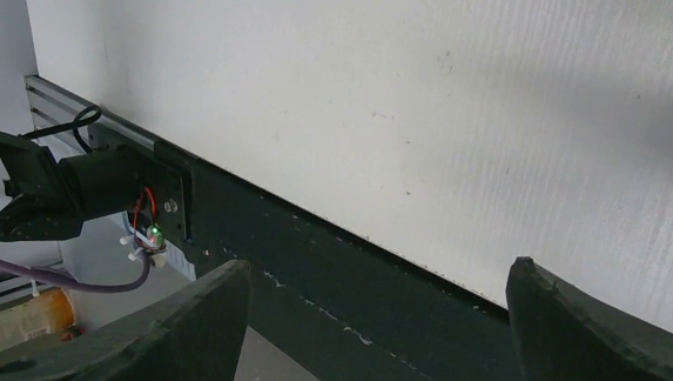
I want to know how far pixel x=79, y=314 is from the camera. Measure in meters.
About 0.853 meters from the camera.
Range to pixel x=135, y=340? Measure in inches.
I'd say 3.4 inches.
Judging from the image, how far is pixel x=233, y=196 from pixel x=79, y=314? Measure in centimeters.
I get 57.8 centimeters.
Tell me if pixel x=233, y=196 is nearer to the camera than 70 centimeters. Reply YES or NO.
YES
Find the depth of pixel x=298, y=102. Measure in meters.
Its depth is about 0.335 meters.
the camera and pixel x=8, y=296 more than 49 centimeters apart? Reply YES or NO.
YES
